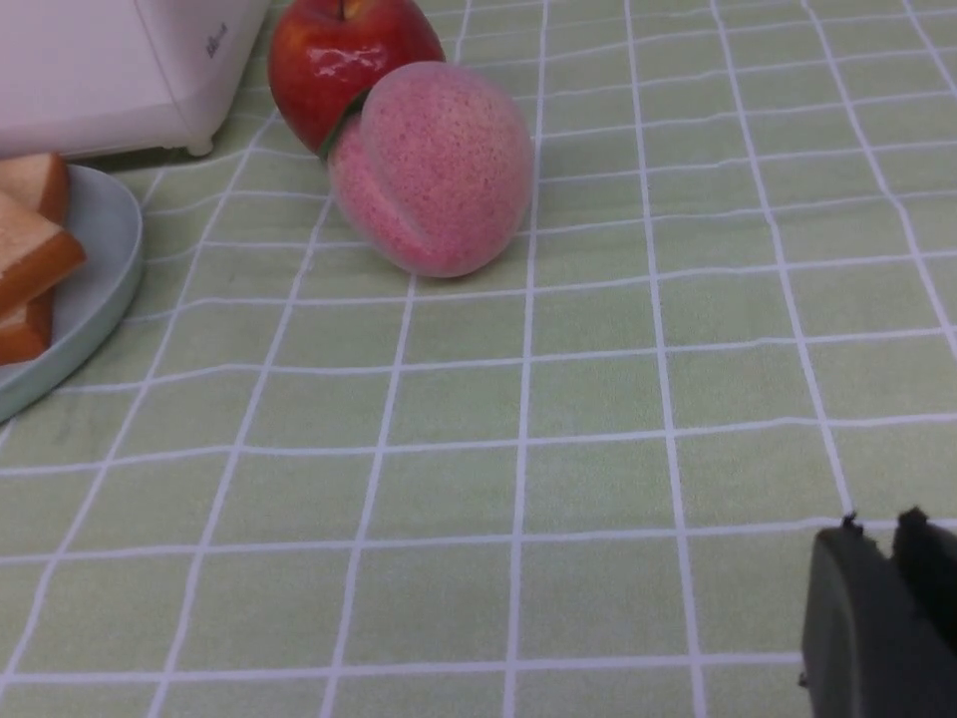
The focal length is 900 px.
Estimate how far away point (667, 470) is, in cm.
28.7
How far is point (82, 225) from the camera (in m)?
0.418
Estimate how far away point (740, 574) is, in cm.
25.7
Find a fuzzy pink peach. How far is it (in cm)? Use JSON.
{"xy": [431, 163], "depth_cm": 32.6}
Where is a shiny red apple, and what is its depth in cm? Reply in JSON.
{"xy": [342, 38], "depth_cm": 39.0}
